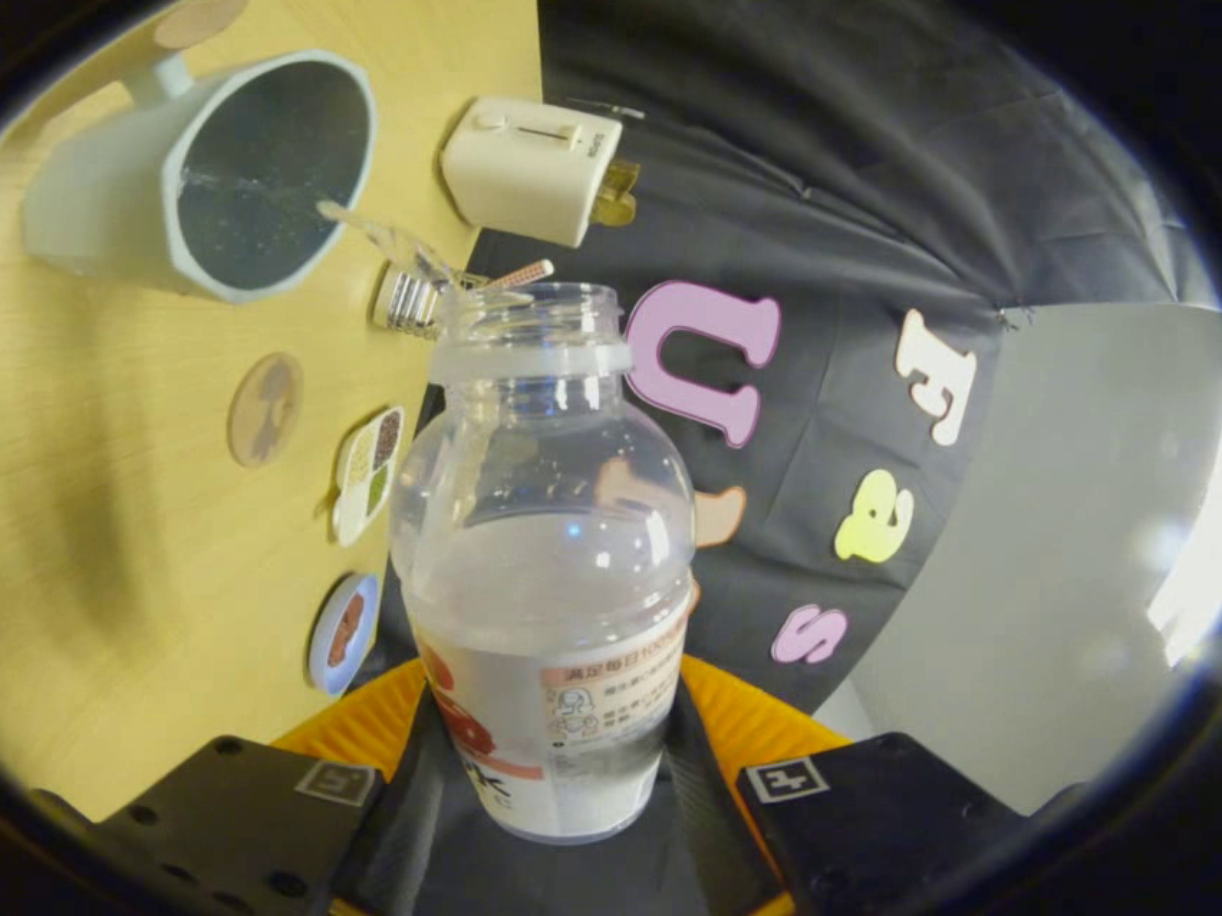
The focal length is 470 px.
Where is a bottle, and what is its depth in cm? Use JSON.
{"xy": [540, 498], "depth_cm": 8.5}
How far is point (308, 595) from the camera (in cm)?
40.7
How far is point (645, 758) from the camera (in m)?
0.104
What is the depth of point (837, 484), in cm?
93.3
